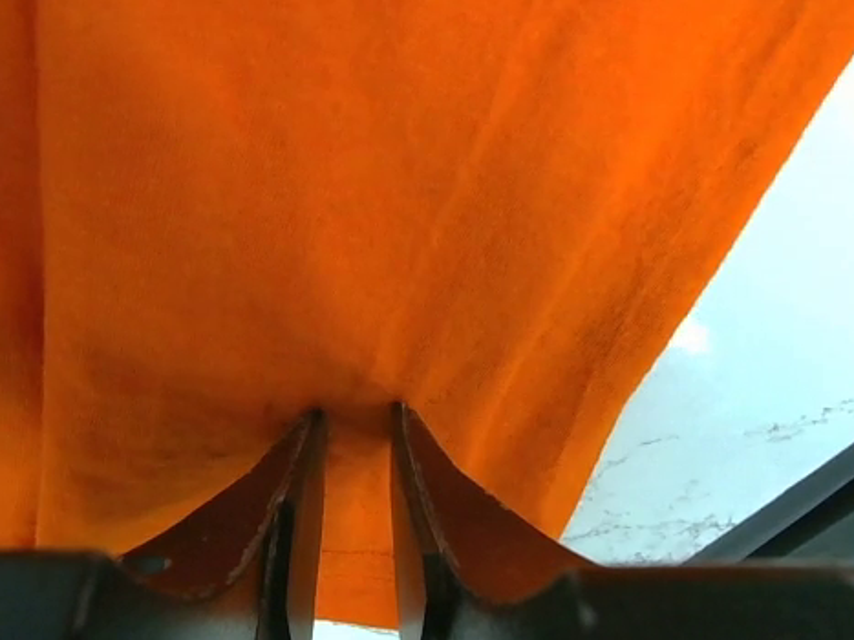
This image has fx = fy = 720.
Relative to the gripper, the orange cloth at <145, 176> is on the left.
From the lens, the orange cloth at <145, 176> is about 4.2 inches away.
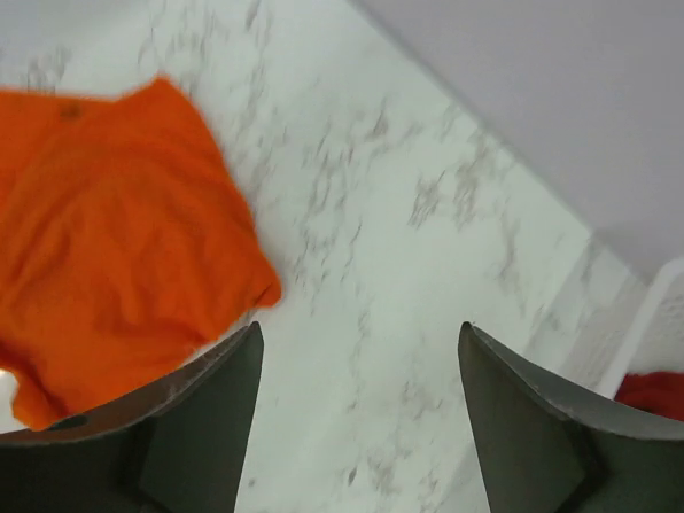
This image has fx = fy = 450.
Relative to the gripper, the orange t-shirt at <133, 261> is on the left.
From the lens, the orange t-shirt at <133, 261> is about 12.7 inches away.
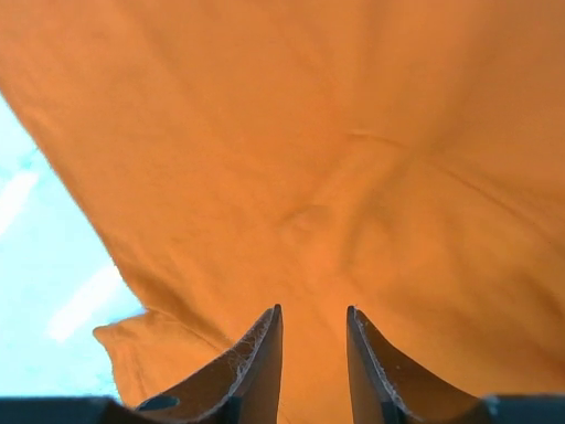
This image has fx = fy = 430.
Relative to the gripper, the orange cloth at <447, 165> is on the right.
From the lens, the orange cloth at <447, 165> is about 7.5 inches away.
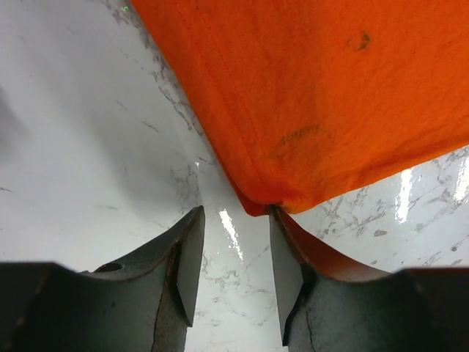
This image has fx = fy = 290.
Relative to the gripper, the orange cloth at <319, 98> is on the right.
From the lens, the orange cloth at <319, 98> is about 5.1 inches away.
